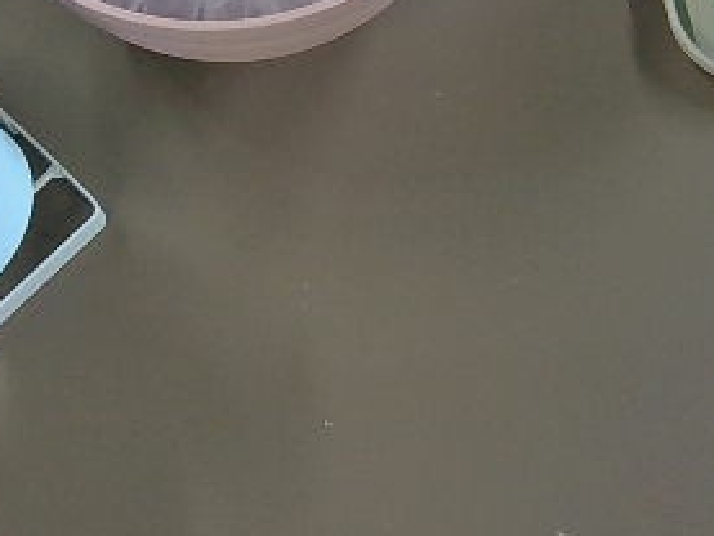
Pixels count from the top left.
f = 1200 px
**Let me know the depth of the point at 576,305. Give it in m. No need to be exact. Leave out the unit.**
0.45

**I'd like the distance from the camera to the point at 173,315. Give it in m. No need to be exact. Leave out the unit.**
0.45

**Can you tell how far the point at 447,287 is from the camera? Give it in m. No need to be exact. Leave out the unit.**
0.46

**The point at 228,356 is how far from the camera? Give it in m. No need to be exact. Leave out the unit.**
0.45

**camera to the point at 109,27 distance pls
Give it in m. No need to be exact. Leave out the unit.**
0.41

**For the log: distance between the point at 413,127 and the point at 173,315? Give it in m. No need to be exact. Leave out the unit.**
0.12

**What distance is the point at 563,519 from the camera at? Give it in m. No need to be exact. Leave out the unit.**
0.43

